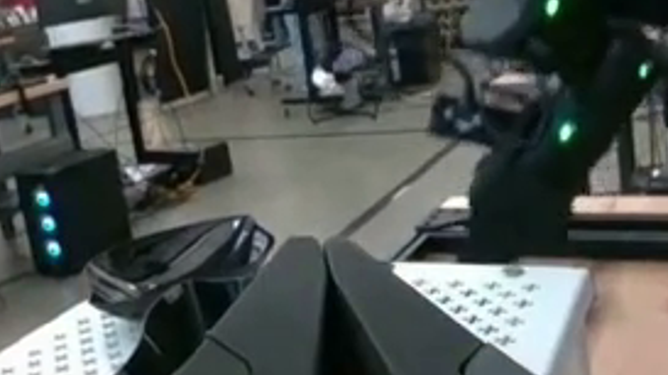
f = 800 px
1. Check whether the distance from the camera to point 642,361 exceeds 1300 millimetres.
no
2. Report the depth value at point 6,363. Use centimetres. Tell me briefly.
From where the picture was taken, point 6,363 is about 34.4 centimetres away.
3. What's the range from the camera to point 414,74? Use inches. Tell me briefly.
The distance between the lens and point 414,74 is 211.7 inches.
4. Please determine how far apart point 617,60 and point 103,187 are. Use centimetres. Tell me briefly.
The Euclidean distance from point 617,60 to point 103,187 measures 323.2 centimetres.
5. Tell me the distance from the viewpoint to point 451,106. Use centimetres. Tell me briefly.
The depth of point 451,106 is 55.5 centimetres.
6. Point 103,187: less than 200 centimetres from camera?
no
